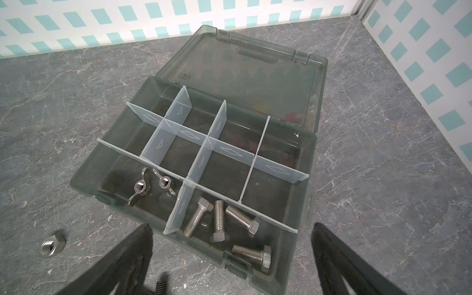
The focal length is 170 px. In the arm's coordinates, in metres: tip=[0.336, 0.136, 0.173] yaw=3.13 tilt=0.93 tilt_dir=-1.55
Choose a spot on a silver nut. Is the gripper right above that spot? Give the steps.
Silver nut: pixel (51, 247)
Going straight down, the gripper lands at: (234, 232)
Gap right in the image: about -0.255 m
Gap up in the image: about -0.017 m
Image right, in the arm's axes = (cos(yaw), sin(yaw)) = (cos(3.13), sin(3.13)) = (-1.000, 0.012)
Image up, in the arm's axes = (-sin(yaw), cos(yaw)) = (-0.012, -1.000)
Move = gap right * image right + gap up * image up = -0.255 * (-1.000, 0.012) + (-0.017) * (-0.012, -1.000) = (0.255, 0.014) m
Target = tip + move = (0.336, 0.136) + (0.255, 0.014) = (0.591, 0.150) m
Distance to move = sqrt(0.255^2 + 0.014^2) = 0.255 m
Lined up (within 0.02 m)? 0.255 >= 0.02, so no
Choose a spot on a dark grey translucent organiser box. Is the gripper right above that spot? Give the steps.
Dark grey translucent organiser box: pixel (207, 146)
Going straight down, the gripper lands at: (234, 232)
Gap right in the image: about -0.039 m
Gap up in the image: about 0.108 m
Image right, in the arm's axes = (cos(yaw), sin(yaw)) = (cos(3.13), sin(3.13)) = (-1.000, 0.012)
Image up, in the arm's axes = (-sin(yaw), cos(yaw)) = (-0.012, -1.000)
Move = gap right * image right + gap up * image up = -0.039 * (-1.000, 0.012) + 0.108 * (-0.012, -1.000) = (0.038, -0.108) m
Target = tip + move = (0.336, 0.136) + (0.038, -0.108) = (0.374, 0.028) m
Distance to move = sqrt(0.038^2 + (-0.108)^2) = 0.114 m
Lined up (within 0.02 m)? 0.114 >= 0.02, so no
